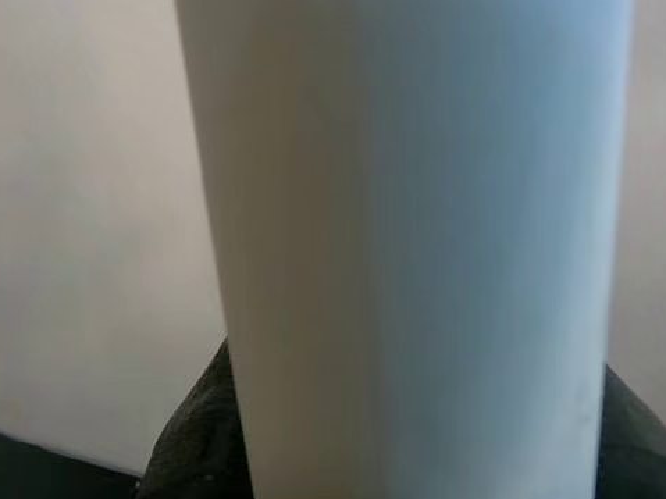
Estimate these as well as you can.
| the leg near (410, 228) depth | 53 millimeters |
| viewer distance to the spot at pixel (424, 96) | 49 millimeters |
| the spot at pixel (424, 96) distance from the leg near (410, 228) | 12 millimeters |
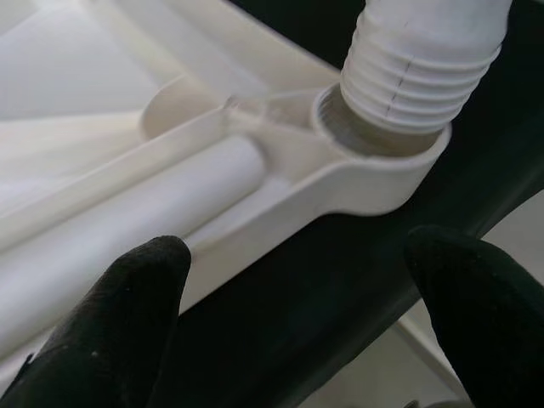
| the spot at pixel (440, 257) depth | 86 millimeters |
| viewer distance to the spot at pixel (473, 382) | 72 millimeters |
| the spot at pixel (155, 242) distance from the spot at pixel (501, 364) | 82 millimeters |
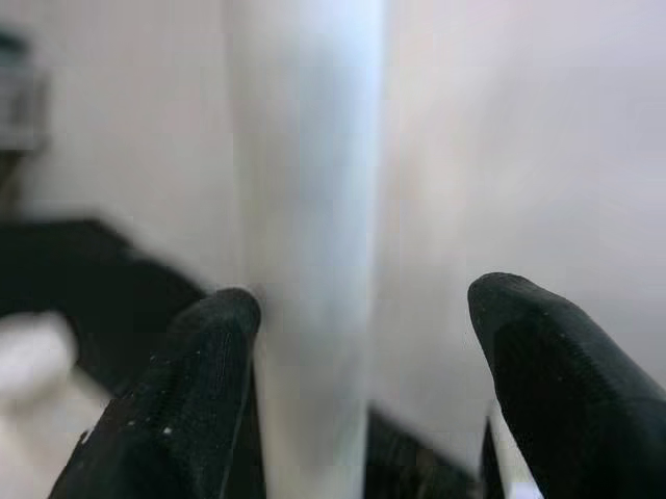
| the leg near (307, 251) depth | 96 millimeters |
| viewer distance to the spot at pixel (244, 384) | 82 millimeters |
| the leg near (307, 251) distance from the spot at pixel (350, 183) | 18 millimeters |
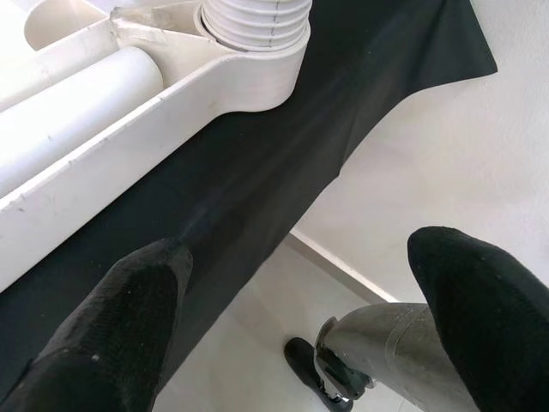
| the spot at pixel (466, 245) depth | 82 millimeters |
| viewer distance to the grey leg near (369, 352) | 383 millimeters |
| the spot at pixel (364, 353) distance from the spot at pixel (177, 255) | 361 millimeters |
